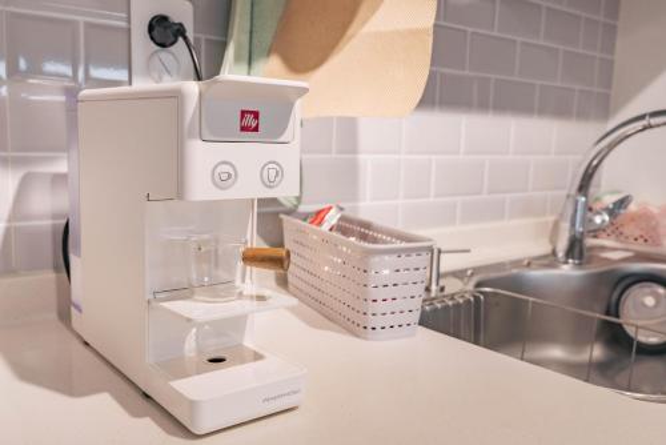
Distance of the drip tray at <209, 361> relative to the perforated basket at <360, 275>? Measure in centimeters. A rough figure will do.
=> 19
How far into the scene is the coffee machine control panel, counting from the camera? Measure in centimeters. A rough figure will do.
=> 73
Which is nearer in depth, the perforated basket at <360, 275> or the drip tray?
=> drip tray
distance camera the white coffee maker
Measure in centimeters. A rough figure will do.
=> 76
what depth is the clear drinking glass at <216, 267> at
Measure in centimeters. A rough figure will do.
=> 78
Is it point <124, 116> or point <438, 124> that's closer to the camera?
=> point <124, 116>
